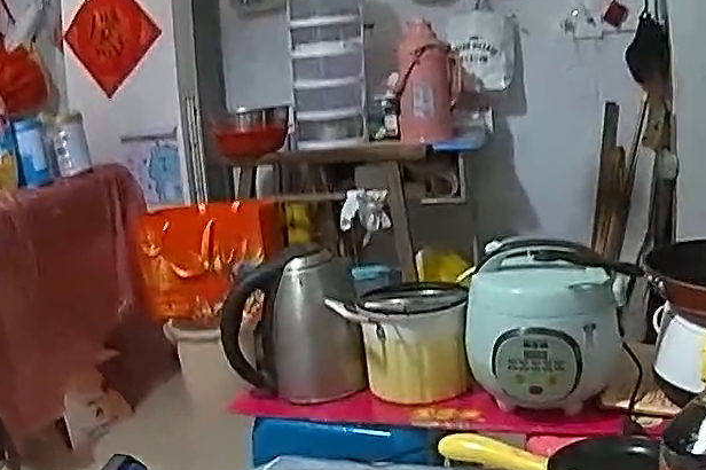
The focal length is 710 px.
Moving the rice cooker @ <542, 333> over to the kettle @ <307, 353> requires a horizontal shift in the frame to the left.
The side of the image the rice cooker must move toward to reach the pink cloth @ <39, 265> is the left.
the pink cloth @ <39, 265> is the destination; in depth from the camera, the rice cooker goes farther
